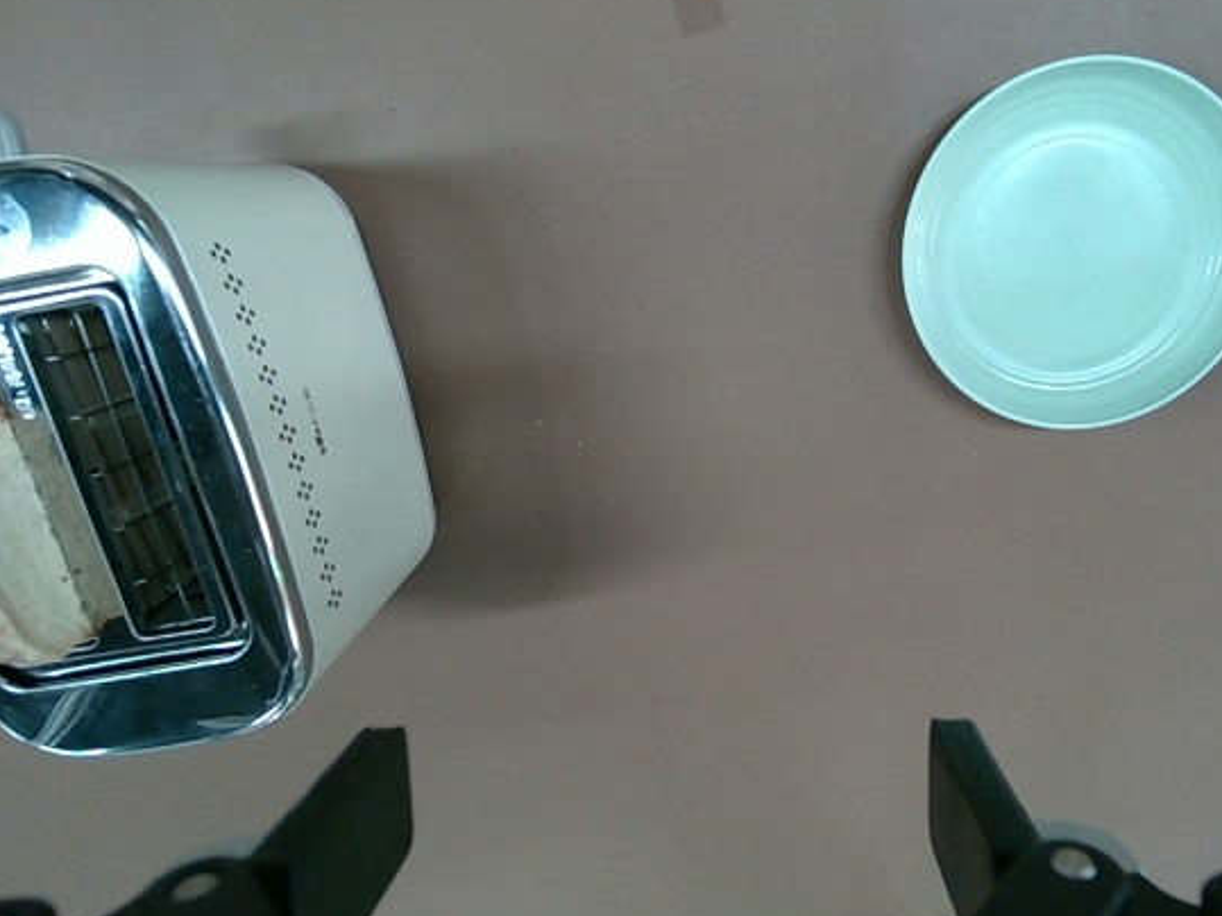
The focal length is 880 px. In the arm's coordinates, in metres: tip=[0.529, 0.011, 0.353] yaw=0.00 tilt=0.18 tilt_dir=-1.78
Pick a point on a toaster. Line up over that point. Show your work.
Toaster: pixel (211, 436)
Spot straight below the gripper: (735, 352)
Gap right in the image ≈ -0.200 m
Gap up in the image ≈ 0.007 m, ignoring height (the point only appears below the landing spot because of the viewpoint)
Image right, in the arm's axes = (cos(yaw), sin(yaw)) = (cos(0.00), sin(0.00)) = (1.000, 0.000)
Image up, in the arm's axes = (-sin(yaw), cos(yaw)) = (0.000, 1.000)
Move = gap right * image right + gap up * image up = -0.200 * (1.000, 0.000) + 0.007 * (0.000, 1.000) = (-0.200, 0.007) m
New position = tip + move = (0.529, 0.011) + (-0.200, 0.007) = (0.329, 0.018) m
Length of the move = sqrt((-0.200)^2 + 0.007^2) = 0.200 m
Lined up before the move (within 0.02 m)? 0.200 >= 0.02, so no
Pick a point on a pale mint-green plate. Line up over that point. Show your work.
Pale mint-green plate: pixel (1089, 230)
Spot straight below the gripper: (735, 352)
Gap right in the image ≈ 0.198 m
Gap up in the image ≈ 0.067 m
Image right, in the arm's axes = (cos(yaw), sin(yaw)) = (cos(0.00), sin(0.00)) = (1.000, 0.000)
Image up, in the arm's axes = (-sin(yaw), cos(yaw)) = (0.000, 1.000)
Move = gap right * image right + gap up * image up = 0.198 * (1.000, 0.000) + 0.067 * (0.000, 1.000) = (0.198, 0.067) m
New position = tip + move = (0.529, 0.011) + (0.198, 0.067) = (0.727, 0.078) m
Length of the move = sqrt(0.198^2 + 0.067^2) = 0.209 m
Lined up before the move (within 0.02 m)? 0.209 >= 0.02, so no
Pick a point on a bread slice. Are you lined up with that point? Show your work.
Bread slice: pixel (55, 581)
Spot straight below the gripper: (735, 352)
Gap right in the image ≈ -0.266 m
Gap up in the image ≈ -0.048 m
Image right, in the arm's axes = (cos(yaw), sin(yaw)) = (cos(0.00), sin(0.00)) = (1.000, 0.000)
Image up, in the arm's axes = (-sin(yaw), cos(yaw)) = (0.000, 1.000)
Move = gap right * image right + gap up * image up = -0.266 * (1.000, 0.000) + (-0.048) * (0.000, 1.000) = (-0.266, -0.048) m
New position = tip + move = (0.529, 0.011) + (-0.266, -0.048) = (0.263, -0.037) m
Length of the move = sqrt((-0.266)^2 + (-0.048)^2) = 0.270 m
Lined up (within 0.02 m)? 0.270 >= 0.02, so no
